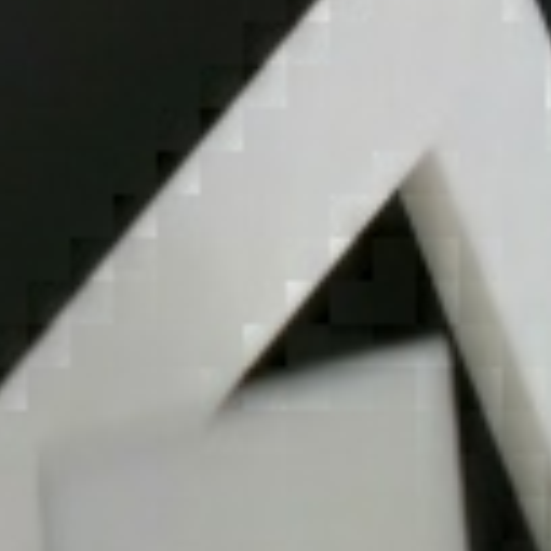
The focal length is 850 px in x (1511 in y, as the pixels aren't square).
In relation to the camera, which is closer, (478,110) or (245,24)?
(478,110)

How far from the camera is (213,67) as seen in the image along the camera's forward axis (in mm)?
162

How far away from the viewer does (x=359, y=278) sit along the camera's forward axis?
165 mm

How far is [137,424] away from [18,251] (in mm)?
41

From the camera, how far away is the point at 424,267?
0.543ft

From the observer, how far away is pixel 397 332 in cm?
16.6

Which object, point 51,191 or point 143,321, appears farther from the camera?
point 51,191

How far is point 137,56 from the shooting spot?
0.527 ft

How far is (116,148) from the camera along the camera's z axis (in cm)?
16.0

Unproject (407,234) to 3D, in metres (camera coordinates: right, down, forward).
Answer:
(0.025, -0.004, 0.165)

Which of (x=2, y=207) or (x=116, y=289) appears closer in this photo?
(x=116, y=289)

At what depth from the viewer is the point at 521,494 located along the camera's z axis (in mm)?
165

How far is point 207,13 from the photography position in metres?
0.162

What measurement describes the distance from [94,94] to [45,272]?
2.1 centimetres

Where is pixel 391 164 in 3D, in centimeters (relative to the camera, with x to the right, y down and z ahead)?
(1.8, -1.0, 13.6)

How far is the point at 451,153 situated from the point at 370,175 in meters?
0.013

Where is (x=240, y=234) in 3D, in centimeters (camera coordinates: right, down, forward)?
(-0.5, -0.4, 13.3)

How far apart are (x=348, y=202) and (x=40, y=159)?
0.061 meters

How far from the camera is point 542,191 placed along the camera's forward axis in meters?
0.139

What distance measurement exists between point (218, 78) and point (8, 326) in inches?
1.89
